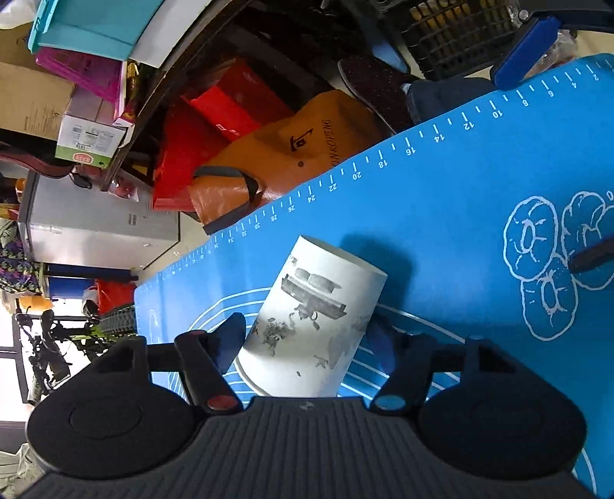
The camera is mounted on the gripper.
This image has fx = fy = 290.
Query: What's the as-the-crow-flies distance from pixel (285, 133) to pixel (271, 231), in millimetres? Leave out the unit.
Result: 438
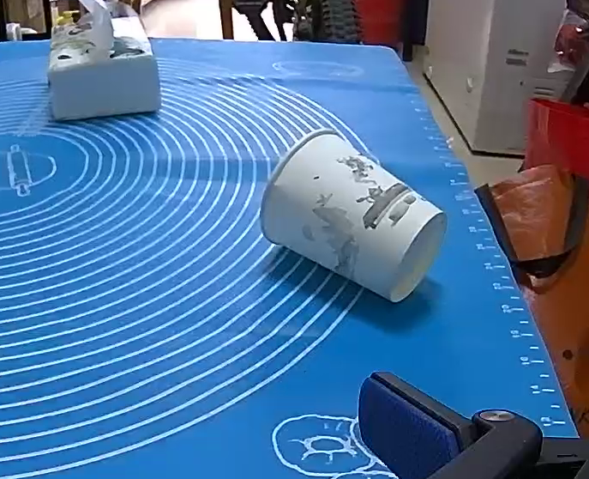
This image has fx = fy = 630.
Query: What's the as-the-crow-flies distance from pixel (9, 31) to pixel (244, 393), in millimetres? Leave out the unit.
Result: 883
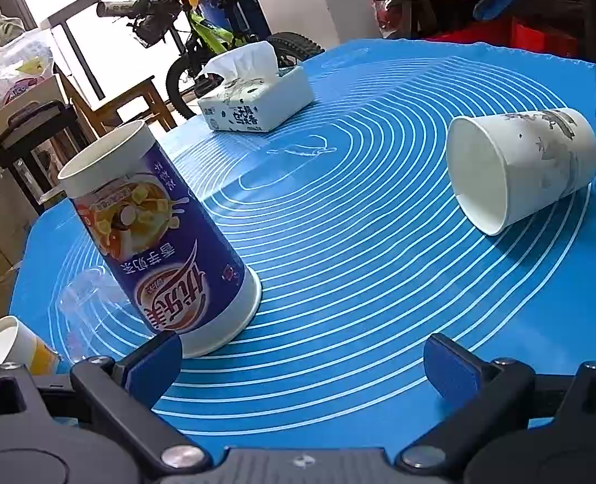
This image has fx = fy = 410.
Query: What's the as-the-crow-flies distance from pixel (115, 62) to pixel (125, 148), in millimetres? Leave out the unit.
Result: 2947
